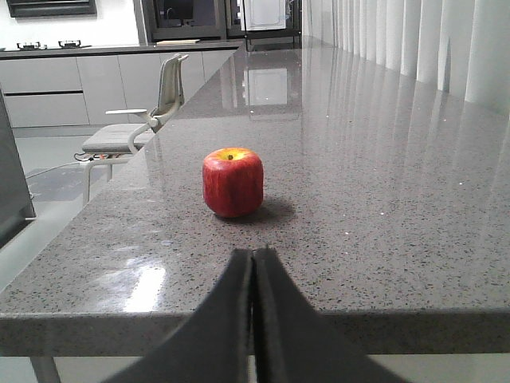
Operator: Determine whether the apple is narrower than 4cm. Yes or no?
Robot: no
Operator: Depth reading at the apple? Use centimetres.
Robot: 38.3cm
